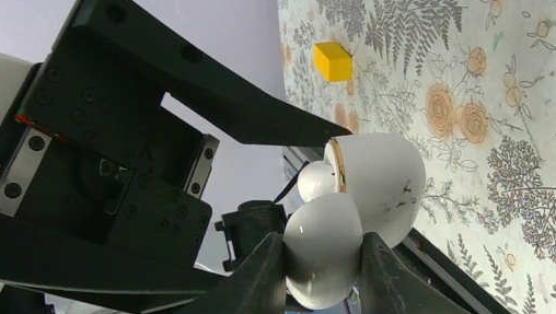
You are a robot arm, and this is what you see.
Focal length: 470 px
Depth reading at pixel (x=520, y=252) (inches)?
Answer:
~10.7in
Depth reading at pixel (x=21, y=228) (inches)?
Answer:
~6.7in
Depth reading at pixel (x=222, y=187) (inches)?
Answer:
~34.3in
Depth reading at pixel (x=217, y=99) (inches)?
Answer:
~8.4in
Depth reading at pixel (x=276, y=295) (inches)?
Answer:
~4.3in
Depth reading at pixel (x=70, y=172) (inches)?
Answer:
~8.3in
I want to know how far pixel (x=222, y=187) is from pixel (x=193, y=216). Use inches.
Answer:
~24.9in
